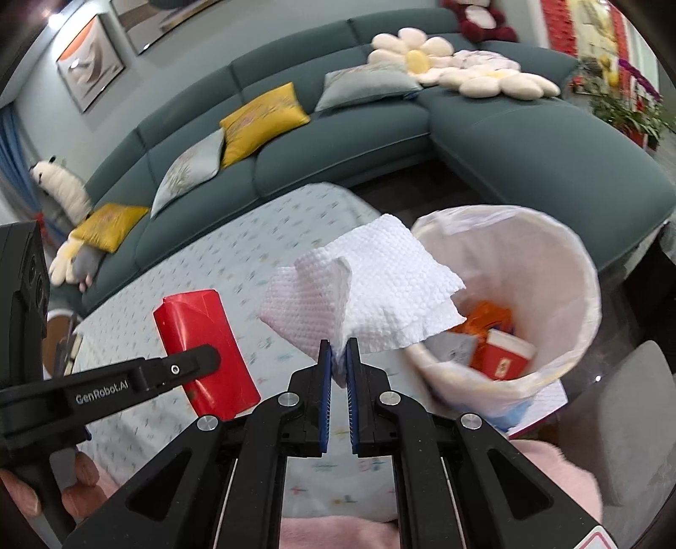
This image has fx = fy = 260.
the spot at pixel (309, 315) distance from viewpoint (inches): 5
the spot at pixel (175, 200) observed depth (inches): 39
depth separation the spot at pixel (233, 296) to the spot at pixel (151, 289) (inches): 5
range to the spot at pixel (150, 162) (inches): 47
dist the spot at pixel (151, 289) to the spot at pixel (150, 162) (inches): 48
closer one (the spot at pixel (143, 316), the spot at pixel (361, 306)): spot at pixel (361, 306)
